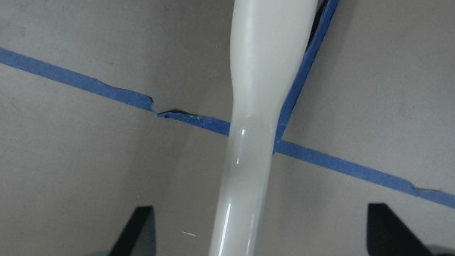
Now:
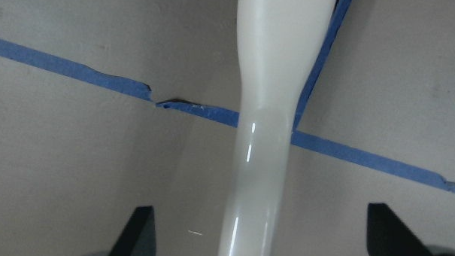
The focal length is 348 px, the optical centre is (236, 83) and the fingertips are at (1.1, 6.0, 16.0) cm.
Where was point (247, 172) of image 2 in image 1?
[237, 173]
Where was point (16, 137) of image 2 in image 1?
[30, 142]
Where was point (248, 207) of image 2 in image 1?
[237, 205]
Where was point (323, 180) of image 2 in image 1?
[305, 185]
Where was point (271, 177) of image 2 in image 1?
[258, 177]
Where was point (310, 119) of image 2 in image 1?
[293, 129]
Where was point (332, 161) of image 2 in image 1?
[313, 168]
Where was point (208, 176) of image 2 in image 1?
[202, 180]
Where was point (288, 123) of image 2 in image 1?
[272, 129]
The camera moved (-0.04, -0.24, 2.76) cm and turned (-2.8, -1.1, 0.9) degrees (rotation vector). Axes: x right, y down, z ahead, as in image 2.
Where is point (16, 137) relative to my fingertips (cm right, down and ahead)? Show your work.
In image 1: (30, 142)
Lens distortion: small
Without the rotation = (30, 142) rotated by (2.8, 1.1, -0.9) degrees = (41, 127)
Shift in x = 41 - 16 = 25 px
Pixels from centre = 41 - 236 = -195 px
Depth = (focal length × move right - pixels from centre × move ahead) / shift = (348 × (-0.04) - (-195) × 2.76) / 25 = (-13.92 - (-538.2)) / 25 = 524.28 / 25 = 21.0 cm
Right of the camera = (x - centre x) × depth / focal length = (16 - 236) × 21.0 / 348 = -13.3 cm
Down from the camera = (y - centre y) × depth / focal length = (137 - 83) × 21.0 / 348 = 3.3 cm
Offset = (right, down, depth) - fingertips = (-13.3, 3.3, 21.0) - (1.1, 6.0, 16.0) = (-14.4, -2.7, 5.0) cm
If I closed now, would that point be between the fingertips? no
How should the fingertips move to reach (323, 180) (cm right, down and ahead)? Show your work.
In image 1: (305, 185)
Lens distortion: small
Without the rotation = (305, 185) rotated by (2.8, 1.1, -0.9) degrees = (312, 166)
Shift in y = 166 - 180 = -14 px
Pixels from centre = 166 - 83 = 83 px
Depth = (focal length × move down - pixels from centre × move ahead) / shift = (348 × (-0.24) - 83 × 2.76) / (-14) = (-83.52 - 229.08) / (-14) = -312.6 / (-14) = 22.3 cm
Right of the camera = (x - centre x) × depth / focal length = (323 - 236) × 22.3 / 348 = 5.6 cm
Down from the camera = (y - centre y) × depth / focal length = (180 - 83) × 22.3 / 348 = 6.2 cm
Offset = (right, down, depth) - fingertips = (5.6, 6.2, 22.3) - (1.1, 6.0, 16.0) = (4.5, 0.2, 6.3) cm
If I closed now, would that point be between the fingertips? no
